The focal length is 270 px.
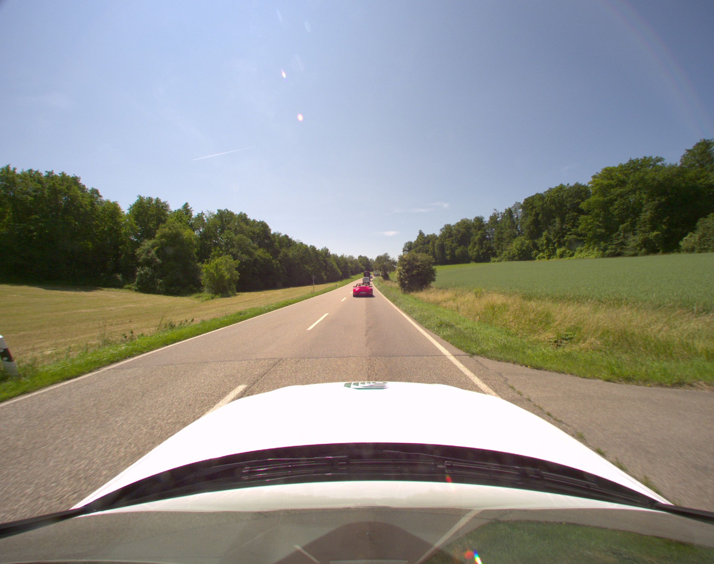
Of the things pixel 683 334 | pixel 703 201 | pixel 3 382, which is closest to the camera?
pixel 3 382

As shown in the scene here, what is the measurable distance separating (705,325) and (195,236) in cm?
7451

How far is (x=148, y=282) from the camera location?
52.1 metres

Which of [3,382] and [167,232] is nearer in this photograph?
[3,382]

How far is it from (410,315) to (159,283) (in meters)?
58.9

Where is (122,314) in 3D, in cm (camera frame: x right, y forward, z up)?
(-1958, 2182, -278)

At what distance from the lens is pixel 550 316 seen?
374 inches

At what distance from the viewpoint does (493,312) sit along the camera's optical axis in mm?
12133

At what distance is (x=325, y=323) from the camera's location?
9.84 meters

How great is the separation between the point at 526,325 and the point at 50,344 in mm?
19712

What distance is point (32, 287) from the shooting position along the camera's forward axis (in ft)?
131

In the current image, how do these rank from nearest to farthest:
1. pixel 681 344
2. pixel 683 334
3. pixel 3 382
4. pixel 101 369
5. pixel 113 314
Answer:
pixel 3 382 → pixel 101 369 → pixel 681 344 → pixel 683 334 → pixel 113 314

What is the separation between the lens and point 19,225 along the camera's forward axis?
43114 millimetres

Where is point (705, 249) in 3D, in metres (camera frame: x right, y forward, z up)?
(77.42, 60.21, 6.76)

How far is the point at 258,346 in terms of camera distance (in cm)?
675

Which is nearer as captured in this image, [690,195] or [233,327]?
[233,327]

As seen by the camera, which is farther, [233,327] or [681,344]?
[233,327]

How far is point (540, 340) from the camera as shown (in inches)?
333

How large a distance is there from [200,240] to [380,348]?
81.7 m

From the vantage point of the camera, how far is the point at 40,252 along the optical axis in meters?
45.6

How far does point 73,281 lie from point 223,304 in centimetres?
4220

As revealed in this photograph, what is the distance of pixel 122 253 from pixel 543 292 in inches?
3194

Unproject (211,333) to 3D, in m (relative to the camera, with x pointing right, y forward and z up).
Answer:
(-5.08, 9.01, -1.77)
